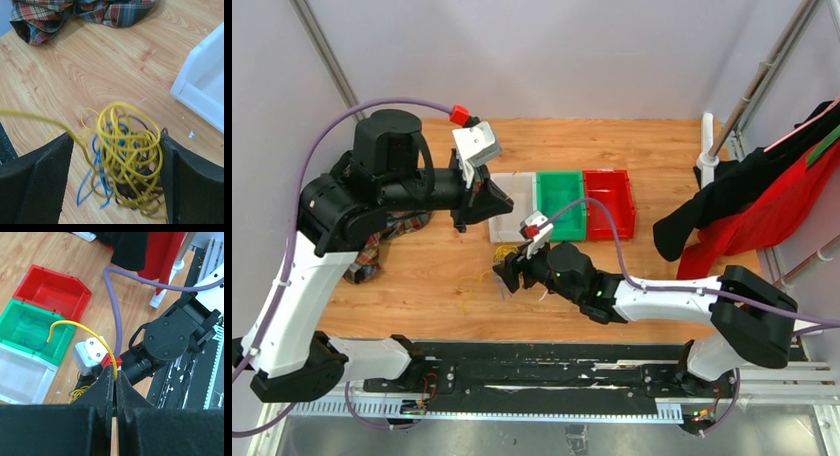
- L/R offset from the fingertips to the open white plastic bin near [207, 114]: Right 4.5 inches.
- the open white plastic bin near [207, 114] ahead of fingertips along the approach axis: 3.3 inches.
